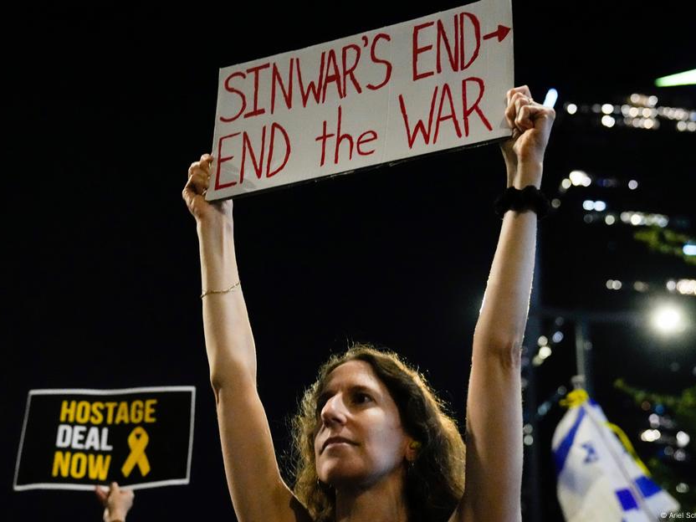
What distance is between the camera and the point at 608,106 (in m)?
67.7

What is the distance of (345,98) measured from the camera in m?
3.11

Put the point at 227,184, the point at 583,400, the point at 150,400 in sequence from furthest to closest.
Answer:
the point at 583,400 → the point at 150,400 → the point at 227,184

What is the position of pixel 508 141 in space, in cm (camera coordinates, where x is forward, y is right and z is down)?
(271, 51, -38)

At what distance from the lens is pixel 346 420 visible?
8.71 feet

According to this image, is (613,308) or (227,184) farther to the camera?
(613,308)

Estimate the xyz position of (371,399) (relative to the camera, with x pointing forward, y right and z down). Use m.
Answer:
(2.77, 0.08, 0.46)

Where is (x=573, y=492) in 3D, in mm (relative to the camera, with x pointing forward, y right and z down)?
(6696, 1784, 1831)

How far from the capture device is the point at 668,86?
4687 millimetres

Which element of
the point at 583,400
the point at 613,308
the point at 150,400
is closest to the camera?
the point at 150,400

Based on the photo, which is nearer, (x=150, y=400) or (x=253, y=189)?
(x=253, y=189)

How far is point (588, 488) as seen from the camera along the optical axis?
6654 millimetres

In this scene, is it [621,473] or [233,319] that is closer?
[233,319]

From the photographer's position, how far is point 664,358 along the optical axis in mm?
61491

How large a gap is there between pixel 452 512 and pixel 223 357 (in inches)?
35.6

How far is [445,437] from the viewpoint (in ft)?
9.61

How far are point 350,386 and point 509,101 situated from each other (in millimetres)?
1061

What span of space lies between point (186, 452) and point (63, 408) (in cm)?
101

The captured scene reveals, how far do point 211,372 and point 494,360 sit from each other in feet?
3.47

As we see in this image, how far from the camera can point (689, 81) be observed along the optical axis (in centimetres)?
454

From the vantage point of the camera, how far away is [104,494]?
576cm

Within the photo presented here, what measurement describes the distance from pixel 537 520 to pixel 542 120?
20.2 meters

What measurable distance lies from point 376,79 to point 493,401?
4.42ft
